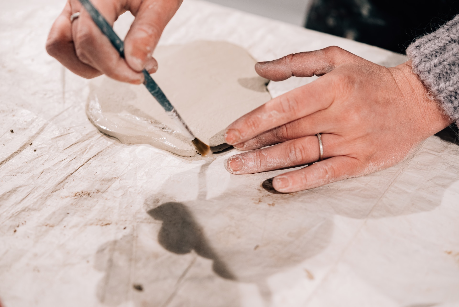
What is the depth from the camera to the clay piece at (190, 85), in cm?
41.1
